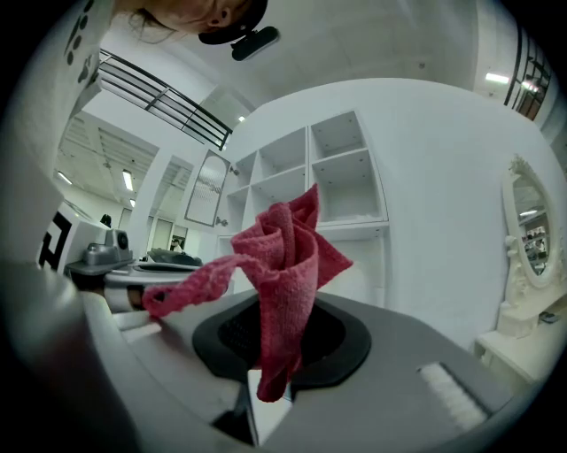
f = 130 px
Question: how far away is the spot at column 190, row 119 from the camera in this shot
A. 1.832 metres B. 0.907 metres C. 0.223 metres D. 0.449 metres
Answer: A

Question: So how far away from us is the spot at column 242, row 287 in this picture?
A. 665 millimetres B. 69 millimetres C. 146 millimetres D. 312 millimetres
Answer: A

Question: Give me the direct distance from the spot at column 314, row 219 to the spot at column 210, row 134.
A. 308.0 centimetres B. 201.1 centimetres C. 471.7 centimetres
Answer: A

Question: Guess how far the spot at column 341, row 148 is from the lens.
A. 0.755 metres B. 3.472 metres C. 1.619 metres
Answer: A

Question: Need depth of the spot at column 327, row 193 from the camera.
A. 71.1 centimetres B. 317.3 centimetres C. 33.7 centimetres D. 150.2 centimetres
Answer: A

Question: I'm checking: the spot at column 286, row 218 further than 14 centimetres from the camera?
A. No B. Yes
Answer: A

